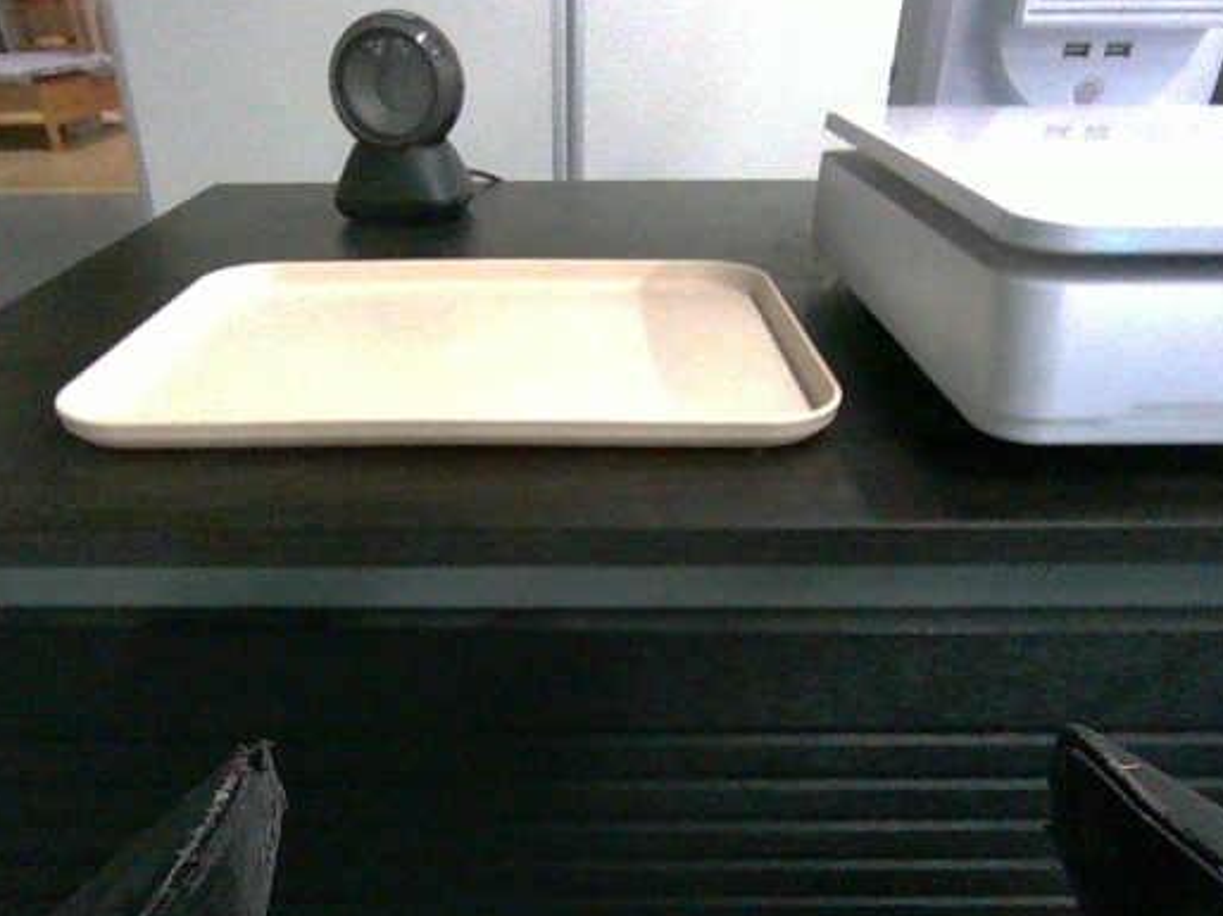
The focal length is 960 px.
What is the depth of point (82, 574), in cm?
32.9
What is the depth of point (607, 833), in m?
0.37
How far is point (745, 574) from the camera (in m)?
0.32
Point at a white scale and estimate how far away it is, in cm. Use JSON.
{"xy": [1076, 286], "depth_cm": 29.7}
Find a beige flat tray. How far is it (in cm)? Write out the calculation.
Pixel: (460, 353)
Edges: (103, 355), (817, 352)
Size in pixels = √((817 - 103)² + (355 - 352)²) = 714 px
Physical size ≈ 30.6 cm
Depth = focal length · physical size / size in pixels = 960 · 30.6 / 714 = 41.1 cm
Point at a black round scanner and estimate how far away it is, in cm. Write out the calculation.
Pixel: (403, 115)
Edges: (400, 12), (409, 221)
Size in pixels = √((409 - 400)² + (221 - 12)²) = 209 px
Physical size ≈ 13.5 cm
Depth = focal length · physical size / size in pixels = 960 · 13.5 / 209 = 62.0 cm
